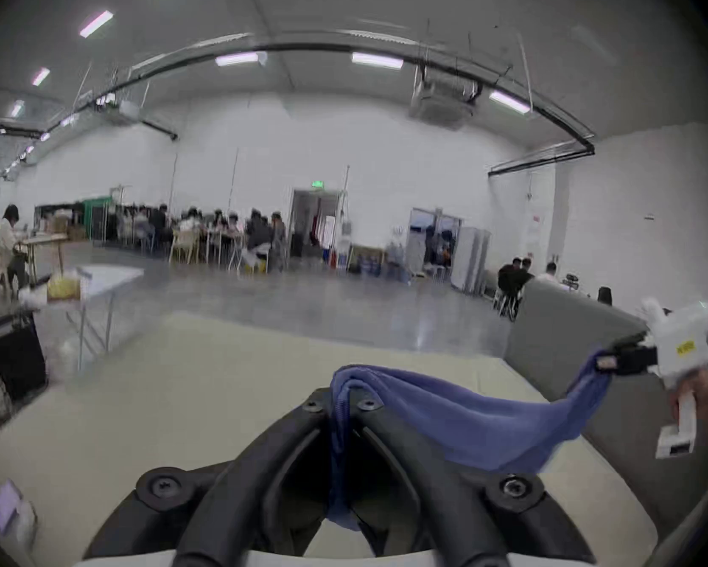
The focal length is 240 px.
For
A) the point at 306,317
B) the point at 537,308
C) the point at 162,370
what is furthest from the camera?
the point at 306,317

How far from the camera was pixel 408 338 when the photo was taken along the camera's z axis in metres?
2.923

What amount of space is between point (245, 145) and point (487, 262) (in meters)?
8.259

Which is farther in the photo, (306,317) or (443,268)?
(443,268)

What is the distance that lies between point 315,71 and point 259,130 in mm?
2488

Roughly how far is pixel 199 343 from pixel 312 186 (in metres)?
6.415

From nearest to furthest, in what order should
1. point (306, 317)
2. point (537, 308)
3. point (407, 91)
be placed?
point (537, 308)
point (306, 317)
point (407, 91)

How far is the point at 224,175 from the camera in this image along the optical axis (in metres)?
6.256

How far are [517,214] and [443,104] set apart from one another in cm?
572.4

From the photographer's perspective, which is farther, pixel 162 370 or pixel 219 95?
pixel 219 95

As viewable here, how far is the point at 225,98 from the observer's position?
5.622 metres

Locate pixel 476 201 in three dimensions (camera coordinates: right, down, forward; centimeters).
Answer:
(389.9, -255.6, 676.9)

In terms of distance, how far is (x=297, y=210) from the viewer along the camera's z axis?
701.5 centimetres

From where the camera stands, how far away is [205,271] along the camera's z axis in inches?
159.44

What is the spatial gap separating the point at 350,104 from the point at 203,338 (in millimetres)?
7557

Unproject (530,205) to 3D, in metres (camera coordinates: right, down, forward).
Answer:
(6.027, -2.615, 6.583)

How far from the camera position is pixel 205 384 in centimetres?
68.3

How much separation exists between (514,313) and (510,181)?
16.666 feet

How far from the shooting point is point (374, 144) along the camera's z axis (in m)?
6.313

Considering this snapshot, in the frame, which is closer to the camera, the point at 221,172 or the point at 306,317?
the point at 306,317

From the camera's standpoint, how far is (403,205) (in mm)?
6745

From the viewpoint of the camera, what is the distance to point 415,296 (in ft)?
16.874

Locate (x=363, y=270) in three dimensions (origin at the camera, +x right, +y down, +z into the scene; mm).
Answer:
(264, -336, 6469)
